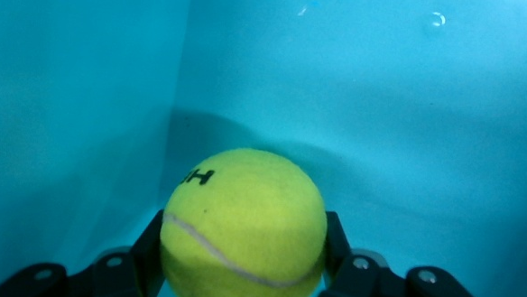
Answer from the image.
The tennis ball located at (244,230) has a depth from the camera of 11.2 cm.
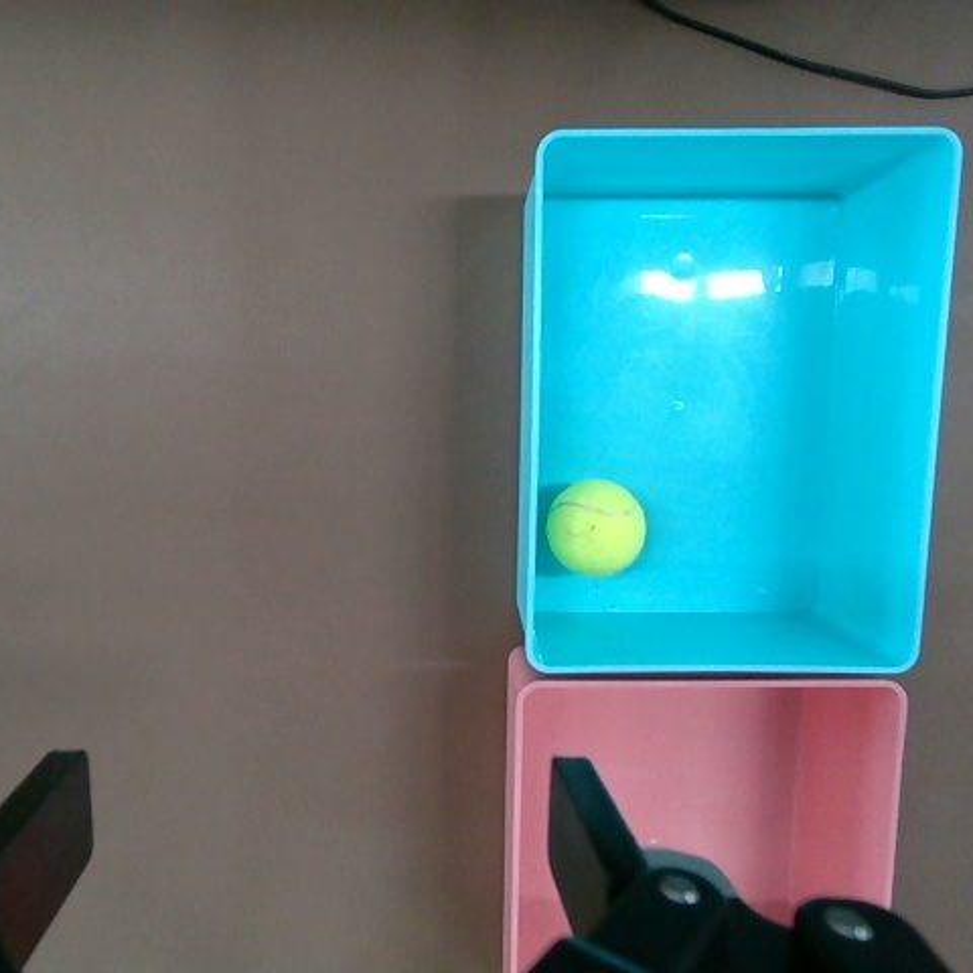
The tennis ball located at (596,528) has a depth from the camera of 51.2 cm.
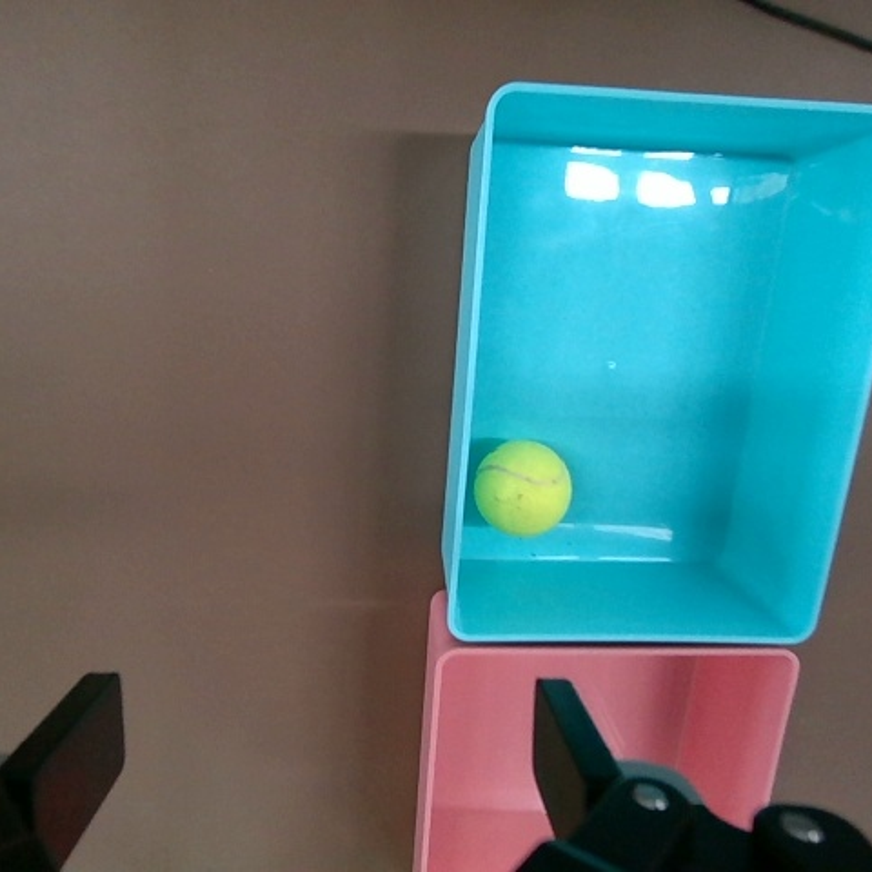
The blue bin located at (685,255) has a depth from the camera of 47.9 cm.
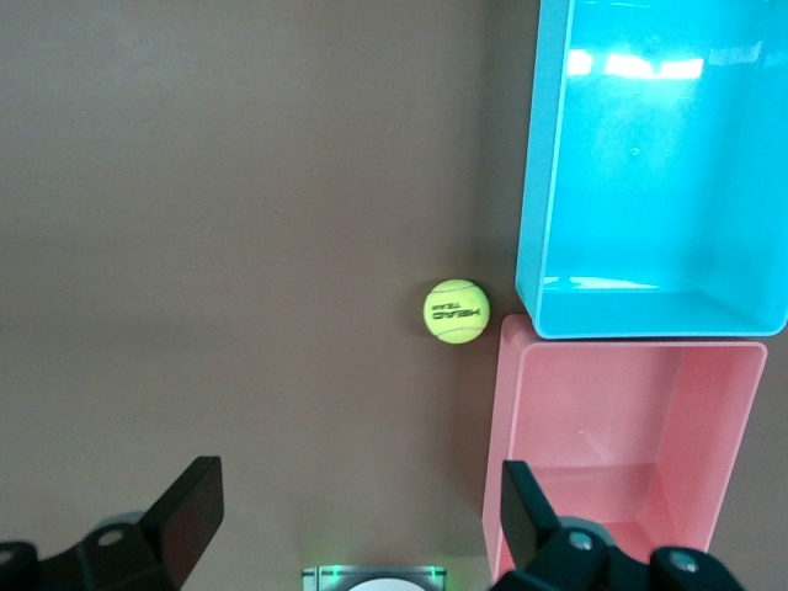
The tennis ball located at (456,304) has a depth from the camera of 49.5 cm.
